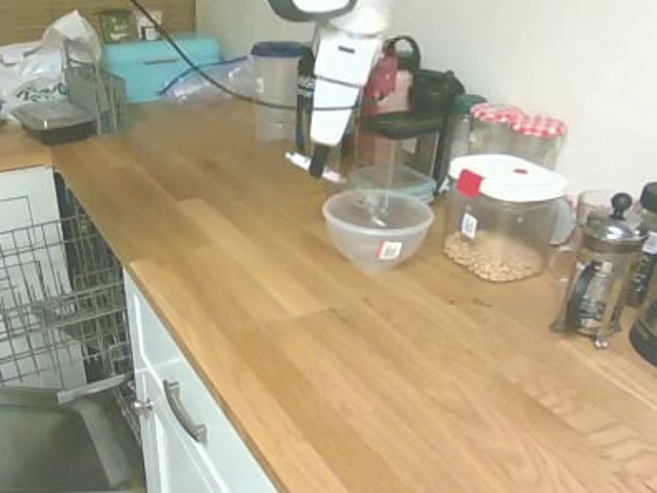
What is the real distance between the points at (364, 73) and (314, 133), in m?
0.092
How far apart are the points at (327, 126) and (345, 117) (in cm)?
2.5
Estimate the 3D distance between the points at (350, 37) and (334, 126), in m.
0.105
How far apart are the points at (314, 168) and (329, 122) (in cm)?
15.4
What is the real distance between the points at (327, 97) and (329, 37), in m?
0.075
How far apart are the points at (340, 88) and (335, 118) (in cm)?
3.5
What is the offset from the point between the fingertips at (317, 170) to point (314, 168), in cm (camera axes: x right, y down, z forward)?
-0.6, -0.1, -0.9
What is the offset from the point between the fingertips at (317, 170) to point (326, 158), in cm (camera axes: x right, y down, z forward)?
0.9, -1.2, -2.8
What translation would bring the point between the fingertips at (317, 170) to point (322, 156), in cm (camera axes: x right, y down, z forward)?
0.4, -1.4, -2.9
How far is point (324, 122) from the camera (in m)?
0.784
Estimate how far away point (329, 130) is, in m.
0.789
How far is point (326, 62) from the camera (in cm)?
75.5
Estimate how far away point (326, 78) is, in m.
0.765
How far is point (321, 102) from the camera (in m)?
0.773
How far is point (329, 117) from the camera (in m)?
0.779
